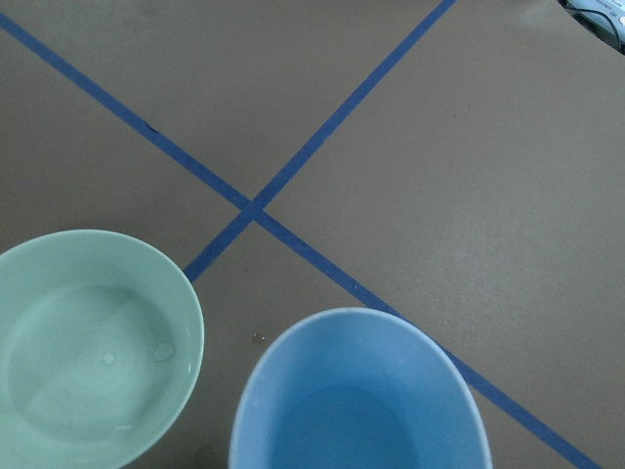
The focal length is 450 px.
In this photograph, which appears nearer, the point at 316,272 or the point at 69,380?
the point at 69,380

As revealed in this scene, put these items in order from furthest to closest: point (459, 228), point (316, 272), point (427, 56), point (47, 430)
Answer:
point (427, 56) > point (459, 228) > point (316, 272) > point (47, 430)

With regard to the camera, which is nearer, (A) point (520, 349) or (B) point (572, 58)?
(A) point (520, 349)

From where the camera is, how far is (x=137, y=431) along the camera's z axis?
0.731 feet

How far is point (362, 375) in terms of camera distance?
0.645 ft

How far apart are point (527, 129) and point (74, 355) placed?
37.6 centimetres

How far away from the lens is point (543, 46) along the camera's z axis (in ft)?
1.43

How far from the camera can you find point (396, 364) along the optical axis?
0.19 m

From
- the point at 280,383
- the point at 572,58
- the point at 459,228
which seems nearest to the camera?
the point at 280,383

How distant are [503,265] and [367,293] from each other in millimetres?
108

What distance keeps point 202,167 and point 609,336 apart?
12.24 inches

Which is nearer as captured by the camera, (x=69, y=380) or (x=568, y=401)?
(x=69, y=380)

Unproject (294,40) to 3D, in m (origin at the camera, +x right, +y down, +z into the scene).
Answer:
(-0.015, -0.157, 0.369)

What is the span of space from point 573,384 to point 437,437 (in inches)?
6.81

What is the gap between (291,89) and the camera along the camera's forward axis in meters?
0.35

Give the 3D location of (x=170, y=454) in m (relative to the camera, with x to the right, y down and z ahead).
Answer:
(-0.075, 0.116, 0.236)

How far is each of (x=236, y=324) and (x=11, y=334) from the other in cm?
11.7

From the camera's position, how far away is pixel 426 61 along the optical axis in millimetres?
392

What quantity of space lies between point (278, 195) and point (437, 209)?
0.388 feet

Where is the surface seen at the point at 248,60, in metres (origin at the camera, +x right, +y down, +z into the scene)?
(-0.050, -0.134, 0.350)

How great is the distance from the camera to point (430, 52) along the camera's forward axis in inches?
15.66

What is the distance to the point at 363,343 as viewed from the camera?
183 mm

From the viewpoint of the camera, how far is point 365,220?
316 mm
